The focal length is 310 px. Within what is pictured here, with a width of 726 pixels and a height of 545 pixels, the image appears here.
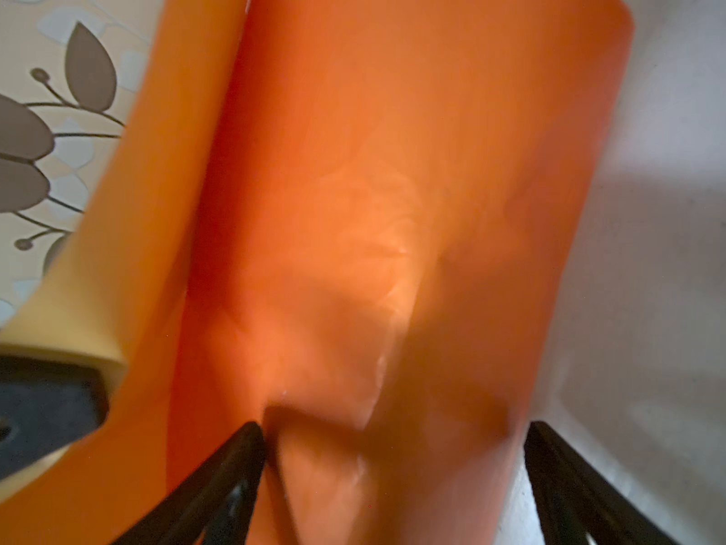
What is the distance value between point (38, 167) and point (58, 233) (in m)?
0.10

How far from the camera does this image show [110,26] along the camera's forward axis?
0.52m

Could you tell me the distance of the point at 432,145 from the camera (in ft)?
0.21

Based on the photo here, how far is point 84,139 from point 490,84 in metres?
0.69

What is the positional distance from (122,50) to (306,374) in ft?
2.24

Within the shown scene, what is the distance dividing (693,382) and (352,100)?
0.395ft

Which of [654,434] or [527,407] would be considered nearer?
[654,434]

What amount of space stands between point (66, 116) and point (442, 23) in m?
0.68

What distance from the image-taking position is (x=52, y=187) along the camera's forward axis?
53.1 cm

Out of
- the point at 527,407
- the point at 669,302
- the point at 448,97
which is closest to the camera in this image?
the point at 448,97

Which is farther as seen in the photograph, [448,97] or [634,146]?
[634,146]

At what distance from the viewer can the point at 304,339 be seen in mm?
93

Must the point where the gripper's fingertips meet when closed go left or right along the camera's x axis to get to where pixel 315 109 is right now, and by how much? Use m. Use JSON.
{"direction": "left", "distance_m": 0.021}

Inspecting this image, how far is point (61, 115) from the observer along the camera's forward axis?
51.4cm

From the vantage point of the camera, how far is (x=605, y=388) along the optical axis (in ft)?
0.31

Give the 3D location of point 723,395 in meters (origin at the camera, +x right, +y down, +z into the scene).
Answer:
(0.101, 0.032, 0.075)

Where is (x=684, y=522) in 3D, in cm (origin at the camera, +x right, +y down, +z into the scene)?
(9.4, 6.9, 8.0)

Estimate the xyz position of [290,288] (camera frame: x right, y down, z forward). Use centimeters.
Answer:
(-2.1, 0.4, 9.3)

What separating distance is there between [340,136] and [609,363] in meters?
0.11

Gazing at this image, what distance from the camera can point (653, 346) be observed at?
0.283 ft

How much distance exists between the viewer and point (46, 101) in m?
0.50

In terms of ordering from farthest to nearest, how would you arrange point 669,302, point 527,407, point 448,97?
point 527,407
point 669,302
point 448,97

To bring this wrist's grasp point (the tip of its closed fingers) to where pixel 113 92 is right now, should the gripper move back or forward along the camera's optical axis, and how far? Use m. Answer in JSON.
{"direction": "forward", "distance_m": 0.447}

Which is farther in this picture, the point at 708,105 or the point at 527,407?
the point at 527,407

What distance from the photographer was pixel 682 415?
0.266 ft

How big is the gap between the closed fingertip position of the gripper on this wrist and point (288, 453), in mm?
32

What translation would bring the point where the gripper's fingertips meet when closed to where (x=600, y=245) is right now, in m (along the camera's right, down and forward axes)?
(0.073, -0.057, 0.002)
